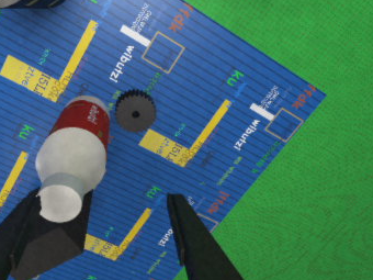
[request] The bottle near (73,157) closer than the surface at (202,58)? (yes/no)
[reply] yes
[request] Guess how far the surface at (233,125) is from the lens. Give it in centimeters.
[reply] about 33.6 centimeters
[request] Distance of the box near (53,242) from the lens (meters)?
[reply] about 0.239 meters
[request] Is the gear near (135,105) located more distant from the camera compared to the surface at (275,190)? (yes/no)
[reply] no
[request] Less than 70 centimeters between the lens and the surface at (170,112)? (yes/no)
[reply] yes
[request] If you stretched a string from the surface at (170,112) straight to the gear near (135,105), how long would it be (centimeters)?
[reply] about 5.2 centimeters
